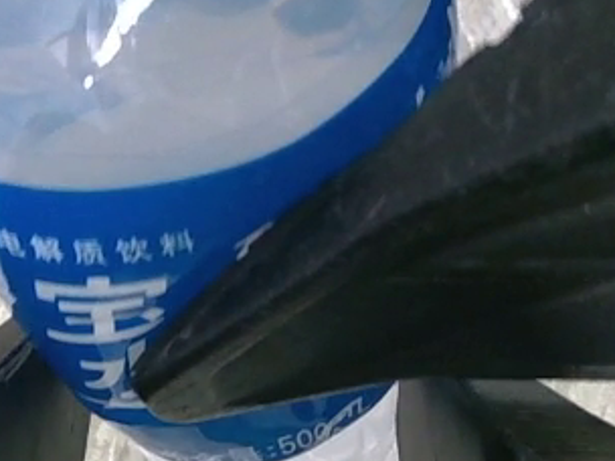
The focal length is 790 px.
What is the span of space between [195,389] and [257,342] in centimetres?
1.2

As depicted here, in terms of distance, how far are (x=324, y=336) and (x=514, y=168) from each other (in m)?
0.030

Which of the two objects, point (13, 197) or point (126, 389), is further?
point (126, 389)

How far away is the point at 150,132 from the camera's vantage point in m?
0.071

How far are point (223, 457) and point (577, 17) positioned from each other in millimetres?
83

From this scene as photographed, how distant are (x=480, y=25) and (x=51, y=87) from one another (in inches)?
12.74

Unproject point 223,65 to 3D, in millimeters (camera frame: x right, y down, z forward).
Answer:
(-8, -15, 70)

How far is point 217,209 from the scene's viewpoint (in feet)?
0.242

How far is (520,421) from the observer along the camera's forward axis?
85 mm

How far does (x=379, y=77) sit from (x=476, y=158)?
0.053ft

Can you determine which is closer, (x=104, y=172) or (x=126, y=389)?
(x=104, y=172)

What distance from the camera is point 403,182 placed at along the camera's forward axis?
6.7 cm

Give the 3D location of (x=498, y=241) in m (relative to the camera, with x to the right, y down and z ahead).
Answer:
(0.016, 0.001, 0.068)

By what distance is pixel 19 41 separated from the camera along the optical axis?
6.9cm

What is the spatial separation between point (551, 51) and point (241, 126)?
27 millimetres

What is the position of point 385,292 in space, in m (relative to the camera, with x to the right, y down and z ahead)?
(0.007, 0.006, 0.075)

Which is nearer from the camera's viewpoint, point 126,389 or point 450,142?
point 450,142

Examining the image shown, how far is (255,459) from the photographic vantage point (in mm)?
117

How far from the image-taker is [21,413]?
0.321 feet

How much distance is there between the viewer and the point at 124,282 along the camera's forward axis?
7.8 cm

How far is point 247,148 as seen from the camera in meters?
0.071
